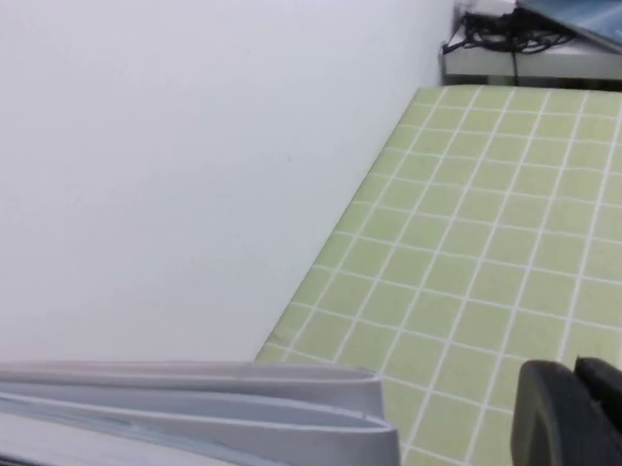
**What's the range from the camera to the surface at column 378, row 54? [metres]**
0.674

**Distance of the surface at column 53, row 52 from the lens? [metres]**
0.326

**Give me the range from the camera to the surface at column 96, row 73. [metres]**
0.355

